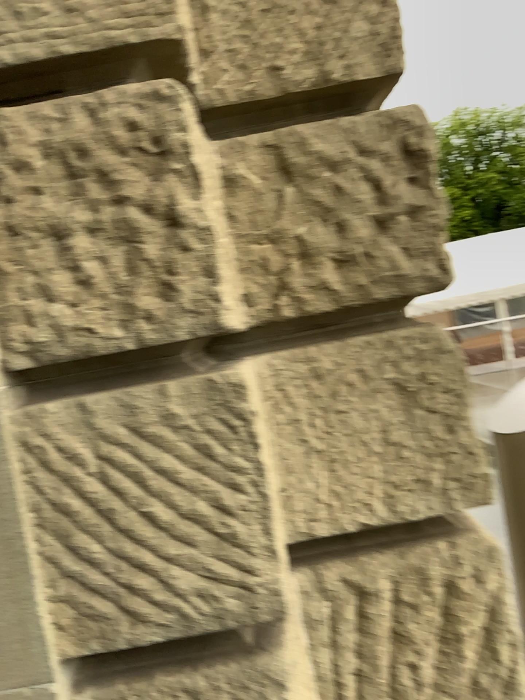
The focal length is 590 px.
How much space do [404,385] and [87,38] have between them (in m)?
0.96

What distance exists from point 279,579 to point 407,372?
1.91 ft

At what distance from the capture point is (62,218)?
991 millimetres

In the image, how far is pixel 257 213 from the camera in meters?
1.35

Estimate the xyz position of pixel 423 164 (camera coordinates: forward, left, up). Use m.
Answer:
(1.34, -0.37, 0.42)

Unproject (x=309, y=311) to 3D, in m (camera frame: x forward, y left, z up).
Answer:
(1.35, -0.10, 0.08)

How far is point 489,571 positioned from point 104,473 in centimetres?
93

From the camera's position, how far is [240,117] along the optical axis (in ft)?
4.61

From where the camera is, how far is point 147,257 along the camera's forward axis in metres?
0.99

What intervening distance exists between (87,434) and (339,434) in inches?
23.8

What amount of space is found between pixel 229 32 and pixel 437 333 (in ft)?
2.76

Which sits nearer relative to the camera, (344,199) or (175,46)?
(175,46)

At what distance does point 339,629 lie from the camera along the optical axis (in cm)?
137

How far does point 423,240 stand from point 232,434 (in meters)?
0.66

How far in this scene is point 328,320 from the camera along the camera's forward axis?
144 centimetres

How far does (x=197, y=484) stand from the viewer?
1.00 m

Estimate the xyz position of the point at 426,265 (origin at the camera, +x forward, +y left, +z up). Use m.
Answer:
(1.33, -0.37, 0.19)

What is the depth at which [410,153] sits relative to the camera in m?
1.33

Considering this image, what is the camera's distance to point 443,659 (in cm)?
137

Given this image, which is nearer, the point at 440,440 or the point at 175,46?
the point at 175,46
